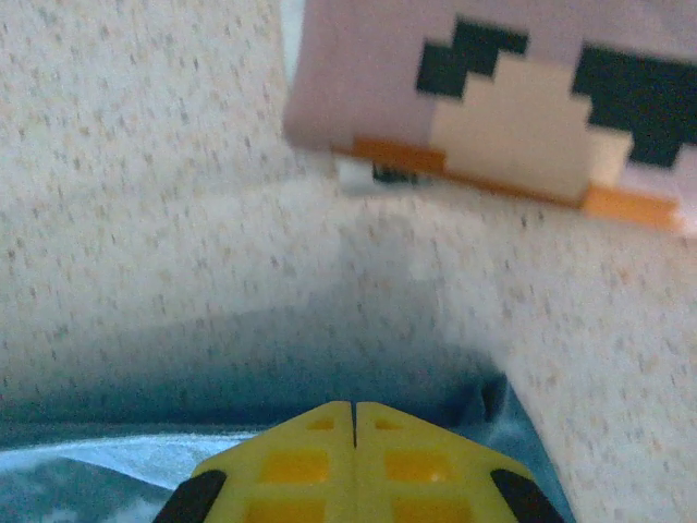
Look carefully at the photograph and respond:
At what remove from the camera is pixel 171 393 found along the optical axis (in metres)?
0.18

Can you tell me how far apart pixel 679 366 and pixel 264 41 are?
0.679ft

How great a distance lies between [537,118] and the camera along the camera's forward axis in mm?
116

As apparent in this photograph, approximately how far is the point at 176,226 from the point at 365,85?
0.325ft

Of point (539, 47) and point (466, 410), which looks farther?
point (466, 410)

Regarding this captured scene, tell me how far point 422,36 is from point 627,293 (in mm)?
126

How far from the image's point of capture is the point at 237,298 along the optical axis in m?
0.17

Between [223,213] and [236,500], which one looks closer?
[236,500]

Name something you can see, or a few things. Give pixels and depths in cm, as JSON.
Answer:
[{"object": "slate-blue t-shirt", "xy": [521, 445], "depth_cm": 16.7}]

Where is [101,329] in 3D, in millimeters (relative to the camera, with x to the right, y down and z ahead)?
(-104, 27, 177)

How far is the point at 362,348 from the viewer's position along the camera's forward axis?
6.76 inches

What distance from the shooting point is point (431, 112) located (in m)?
0.12

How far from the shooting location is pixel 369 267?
17.0 cm

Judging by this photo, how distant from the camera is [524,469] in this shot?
65 millimetres

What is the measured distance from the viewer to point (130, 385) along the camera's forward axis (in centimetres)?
17.8

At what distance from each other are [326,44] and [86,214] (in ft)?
0.41

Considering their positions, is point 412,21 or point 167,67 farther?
point 167,67

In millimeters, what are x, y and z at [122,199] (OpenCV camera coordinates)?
(-93, -27, 173)
